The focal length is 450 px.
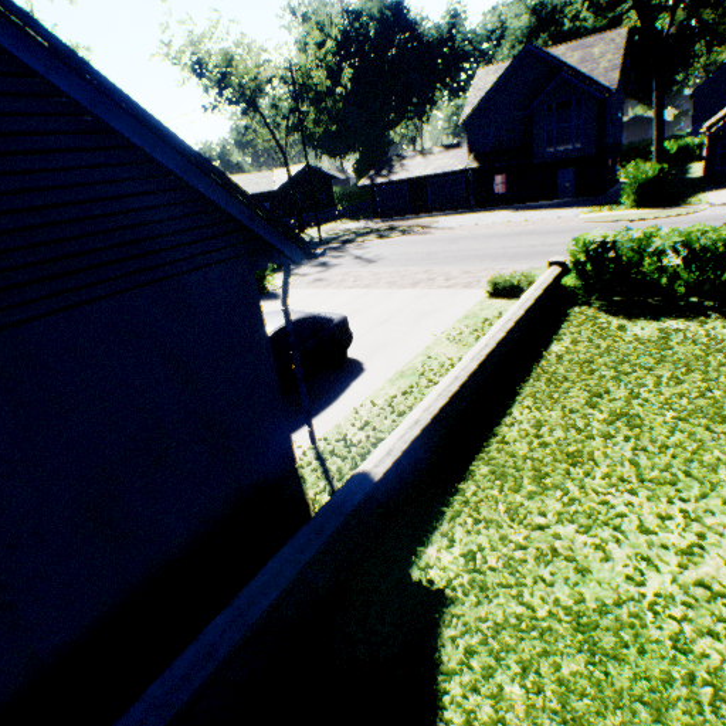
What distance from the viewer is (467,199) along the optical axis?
132 feet

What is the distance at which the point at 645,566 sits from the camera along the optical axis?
4.95 meters

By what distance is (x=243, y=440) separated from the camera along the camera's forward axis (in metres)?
6.50

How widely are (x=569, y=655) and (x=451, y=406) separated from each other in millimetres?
3852

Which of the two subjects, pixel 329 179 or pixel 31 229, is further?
pixel 329 179

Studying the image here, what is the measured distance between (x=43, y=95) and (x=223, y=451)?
4.45 metres

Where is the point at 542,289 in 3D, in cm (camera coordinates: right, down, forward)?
(462, -191, 1206)

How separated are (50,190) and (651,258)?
533 inches

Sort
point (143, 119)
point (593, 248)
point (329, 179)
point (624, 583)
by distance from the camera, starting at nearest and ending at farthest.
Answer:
1. point (143, 119)
2. point (624, 583)
3. point (593, 248)
4. point (329, 179)

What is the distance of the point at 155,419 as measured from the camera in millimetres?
5273

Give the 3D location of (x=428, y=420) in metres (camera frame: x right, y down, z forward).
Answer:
(0.95, 0.84, 6.79)

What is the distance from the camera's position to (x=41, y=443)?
4.26 metres

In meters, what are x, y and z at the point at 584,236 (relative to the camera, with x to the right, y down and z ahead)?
(6.11, -3.54, 12.92)

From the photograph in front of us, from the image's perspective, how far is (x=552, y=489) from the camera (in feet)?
20.1

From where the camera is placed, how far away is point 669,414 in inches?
289

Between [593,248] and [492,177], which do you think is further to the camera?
[492,177]

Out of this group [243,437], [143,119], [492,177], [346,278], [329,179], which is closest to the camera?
[143,119]

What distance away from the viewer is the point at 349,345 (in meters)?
11.4

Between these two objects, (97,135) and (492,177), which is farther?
(492,177)

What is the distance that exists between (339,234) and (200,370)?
112 feet

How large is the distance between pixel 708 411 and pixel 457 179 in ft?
121

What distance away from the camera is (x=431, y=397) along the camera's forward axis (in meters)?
7.27

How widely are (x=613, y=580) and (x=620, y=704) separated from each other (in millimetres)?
1253
